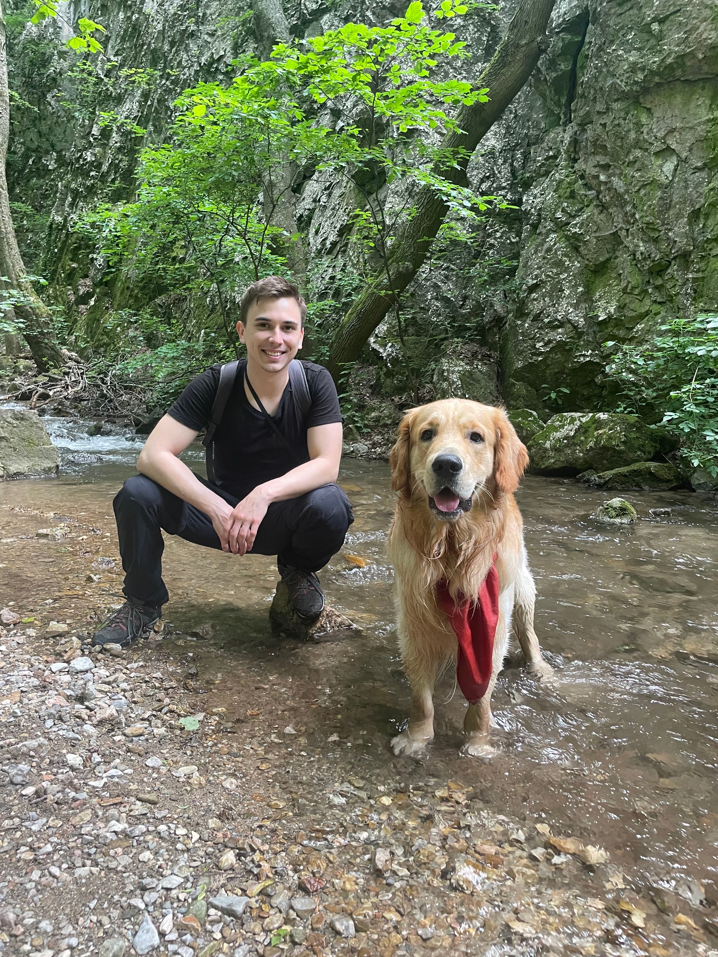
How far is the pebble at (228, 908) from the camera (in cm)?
135.4
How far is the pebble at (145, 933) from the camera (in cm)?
124.5
